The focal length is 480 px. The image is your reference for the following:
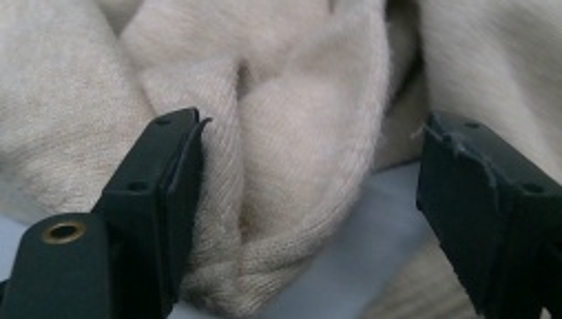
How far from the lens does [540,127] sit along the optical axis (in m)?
0.115

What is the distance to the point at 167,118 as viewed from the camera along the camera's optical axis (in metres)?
0.102

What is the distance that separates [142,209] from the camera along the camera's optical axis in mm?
73

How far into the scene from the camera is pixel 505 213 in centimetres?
7.4

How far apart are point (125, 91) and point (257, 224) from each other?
0.052 metres

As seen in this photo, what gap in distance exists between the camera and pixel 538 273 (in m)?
0.076

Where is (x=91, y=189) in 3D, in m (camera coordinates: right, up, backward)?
(-0.044, -0.007, -0.112)

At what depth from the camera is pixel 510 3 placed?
0.430ft

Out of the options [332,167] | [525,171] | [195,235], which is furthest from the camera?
[332,167]

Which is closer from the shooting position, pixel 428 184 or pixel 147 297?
pixel 147 297

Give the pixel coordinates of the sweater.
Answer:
[293, 67]

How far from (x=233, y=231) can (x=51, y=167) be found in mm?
48

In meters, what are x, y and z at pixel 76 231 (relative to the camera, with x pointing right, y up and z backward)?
(-0.030, -0.010, -0.070)

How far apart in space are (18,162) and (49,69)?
0.029m

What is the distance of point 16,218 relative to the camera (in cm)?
16.4

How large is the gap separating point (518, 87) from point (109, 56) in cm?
11.2

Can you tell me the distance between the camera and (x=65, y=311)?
0.180 ft

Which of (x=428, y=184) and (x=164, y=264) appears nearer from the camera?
(x=164, y=264)
